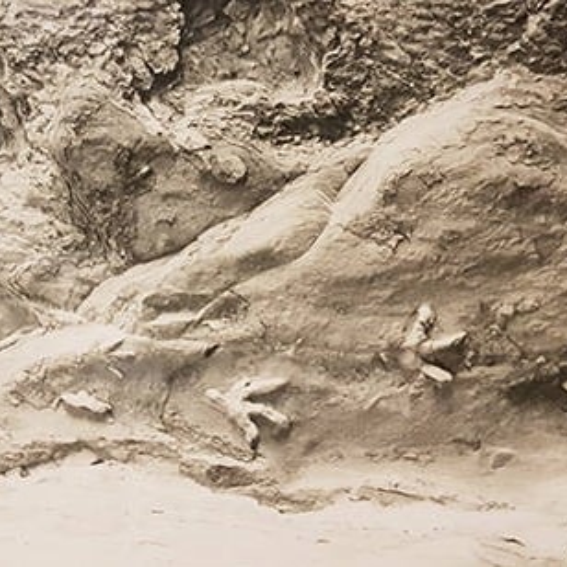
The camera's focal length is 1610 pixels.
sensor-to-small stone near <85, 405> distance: 4.1 m.
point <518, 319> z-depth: 4.0 m.
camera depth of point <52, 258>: 4.3 m.
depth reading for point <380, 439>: 4.0 m.
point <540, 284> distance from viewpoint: 3.9 m.
